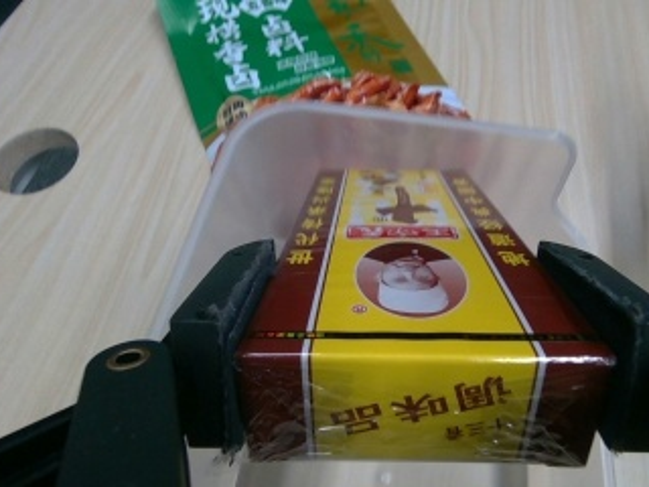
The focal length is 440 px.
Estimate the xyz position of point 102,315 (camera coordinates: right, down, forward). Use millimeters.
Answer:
(-109, 36, 229)

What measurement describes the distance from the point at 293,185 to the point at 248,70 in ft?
0.448

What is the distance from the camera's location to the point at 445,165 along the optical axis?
0.173 metres

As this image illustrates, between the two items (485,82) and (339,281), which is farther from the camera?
(485,82)

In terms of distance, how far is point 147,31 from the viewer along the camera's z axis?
330 millimetres

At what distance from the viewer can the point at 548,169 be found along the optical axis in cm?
16.2

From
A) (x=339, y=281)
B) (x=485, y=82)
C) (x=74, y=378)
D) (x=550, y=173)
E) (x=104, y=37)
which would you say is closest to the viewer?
(x=339, y=281)

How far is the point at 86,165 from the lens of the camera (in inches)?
10.82

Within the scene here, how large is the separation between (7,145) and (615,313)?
33.3cm

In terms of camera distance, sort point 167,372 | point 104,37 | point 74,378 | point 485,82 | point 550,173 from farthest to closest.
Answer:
point 104,37, point 485,82, point 74,378, point 550,173, point 167,372

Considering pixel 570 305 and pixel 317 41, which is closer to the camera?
pixel 570 305

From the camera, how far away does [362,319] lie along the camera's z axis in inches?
3.03

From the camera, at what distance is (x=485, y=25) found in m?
0.316

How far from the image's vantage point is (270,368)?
0.071m

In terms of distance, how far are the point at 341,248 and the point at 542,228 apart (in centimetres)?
11.9

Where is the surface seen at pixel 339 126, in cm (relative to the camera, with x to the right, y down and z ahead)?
(0.6, -4.4, 16.6)

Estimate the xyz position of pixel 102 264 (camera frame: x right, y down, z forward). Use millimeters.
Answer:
(-116, 11, 242)

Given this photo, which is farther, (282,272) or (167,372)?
(282,272)

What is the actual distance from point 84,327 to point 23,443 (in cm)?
17.7

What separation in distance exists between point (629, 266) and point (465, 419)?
20.8cm

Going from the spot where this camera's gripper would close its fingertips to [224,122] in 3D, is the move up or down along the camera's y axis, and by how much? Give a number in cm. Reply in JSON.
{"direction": "up", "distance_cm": 8.1}

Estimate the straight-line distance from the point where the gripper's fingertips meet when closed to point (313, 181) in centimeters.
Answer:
7.3

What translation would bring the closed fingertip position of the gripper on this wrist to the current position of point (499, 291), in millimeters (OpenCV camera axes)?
(14, 2, -29)

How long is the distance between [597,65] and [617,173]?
9.5 cm

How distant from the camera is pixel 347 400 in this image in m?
0.071

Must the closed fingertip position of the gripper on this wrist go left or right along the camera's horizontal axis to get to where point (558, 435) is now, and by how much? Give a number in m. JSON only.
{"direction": "right", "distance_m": 0.018}

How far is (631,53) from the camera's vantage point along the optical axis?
296mm
